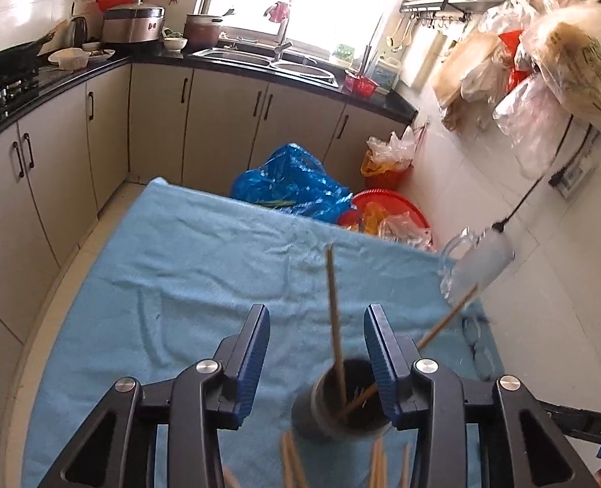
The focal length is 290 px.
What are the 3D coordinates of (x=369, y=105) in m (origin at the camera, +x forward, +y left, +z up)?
(1.191, -0.316, 0.647)

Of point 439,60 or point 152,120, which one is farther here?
point 152,120

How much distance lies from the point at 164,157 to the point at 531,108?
1.601m

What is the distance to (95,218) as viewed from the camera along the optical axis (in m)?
1.175

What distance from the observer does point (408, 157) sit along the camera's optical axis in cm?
108.3

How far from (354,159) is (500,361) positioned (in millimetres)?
1180

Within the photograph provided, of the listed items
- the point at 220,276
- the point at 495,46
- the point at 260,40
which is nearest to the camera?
the point at 220,276

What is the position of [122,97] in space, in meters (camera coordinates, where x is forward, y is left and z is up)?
(1.065, 0.888, 0.707)

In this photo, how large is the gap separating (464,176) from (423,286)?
20.76 inches

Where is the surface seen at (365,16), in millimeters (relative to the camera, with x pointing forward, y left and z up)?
(1330, -379, 1424)

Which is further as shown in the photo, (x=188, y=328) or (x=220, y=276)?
(x=220, y=276)

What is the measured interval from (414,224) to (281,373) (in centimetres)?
74.7

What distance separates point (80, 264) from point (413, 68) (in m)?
1.900

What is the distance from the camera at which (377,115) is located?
122.1 centimetres

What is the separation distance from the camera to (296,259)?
0.458 meters

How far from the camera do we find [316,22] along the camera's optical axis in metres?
1.374

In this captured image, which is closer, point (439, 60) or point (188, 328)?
point (188, 328)

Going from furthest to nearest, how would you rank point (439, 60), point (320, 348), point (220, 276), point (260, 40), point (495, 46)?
point (260, 40), point (439, 60), point (495, 46), point (220, 276), point (320, 348)

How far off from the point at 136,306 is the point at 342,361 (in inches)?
10.16

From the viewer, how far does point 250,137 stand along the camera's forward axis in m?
1.314

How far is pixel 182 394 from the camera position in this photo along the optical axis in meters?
0.066

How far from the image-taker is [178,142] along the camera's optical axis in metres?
1.325

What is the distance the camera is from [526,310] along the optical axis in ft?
1.617
